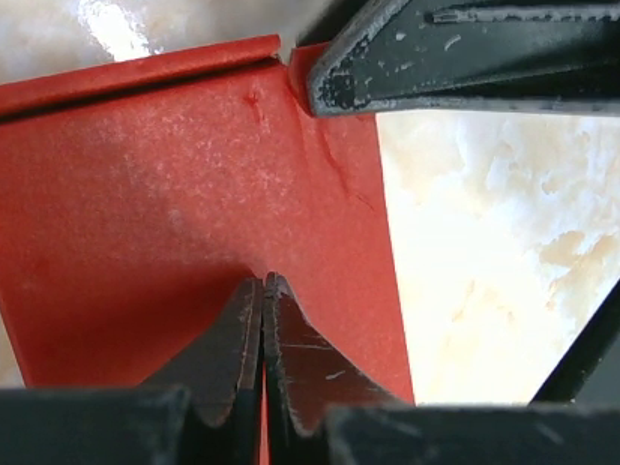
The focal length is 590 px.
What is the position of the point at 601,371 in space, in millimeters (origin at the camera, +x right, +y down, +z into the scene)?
(137, 65, 290)

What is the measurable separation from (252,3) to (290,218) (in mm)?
65

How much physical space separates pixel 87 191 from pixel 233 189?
1.37 inches

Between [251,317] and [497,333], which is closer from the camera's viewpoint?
[251,317]

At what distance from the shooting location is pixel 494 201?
0.236 meters

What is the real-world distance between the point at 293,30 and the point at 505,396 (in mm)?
177

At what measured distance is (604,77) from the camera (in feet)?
0.459

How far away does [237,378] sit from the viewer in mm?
83

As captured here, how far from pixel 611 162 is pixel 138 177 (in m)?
0.229

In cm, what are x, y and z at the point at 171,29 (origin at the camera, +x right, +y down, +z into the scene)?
(-3.7, -5.5, 15.4)

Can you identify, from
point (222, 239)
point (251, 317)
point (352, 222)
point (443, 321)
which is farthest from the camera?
point (443, 321)

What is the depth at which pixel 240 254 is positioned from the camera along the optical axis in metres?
0.145

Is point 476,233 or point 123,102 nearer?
point 123,102

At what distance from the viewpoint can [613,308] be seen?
0.296 metres

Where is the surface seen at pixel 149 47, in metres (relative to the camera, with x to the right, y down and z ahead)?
(-0.043, -0.049, 0.152)

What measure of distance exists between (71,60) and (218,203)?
0.171 feet

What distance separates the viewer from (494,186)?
0.235 metres

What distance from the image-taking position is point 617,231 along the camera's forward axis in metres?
0.286

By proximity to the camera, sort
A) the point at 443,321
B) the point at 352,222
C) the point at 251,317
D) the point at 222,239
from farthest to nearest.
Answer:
the point at 443,321 → the point at 352,222 → the point at 222,239 → the point at 251,317

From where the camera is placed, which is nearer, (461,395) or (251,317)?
(251,317)

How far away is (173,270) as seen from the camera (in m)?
0.136

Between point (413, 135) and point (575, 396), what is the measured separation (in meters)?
0.157

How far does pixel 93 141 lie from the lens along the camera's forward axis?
0.121 metres
